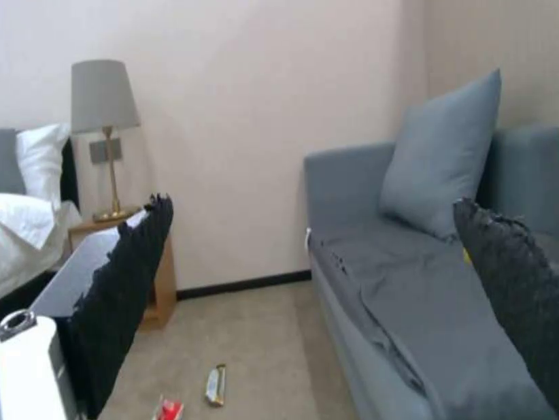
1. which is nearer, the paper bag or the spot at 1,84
This photo doesn't show any paper bag.
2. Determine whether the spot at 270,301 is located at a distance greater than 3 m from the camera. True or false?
false
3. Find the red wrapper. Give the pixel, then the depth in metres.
167,413, 1.1 m
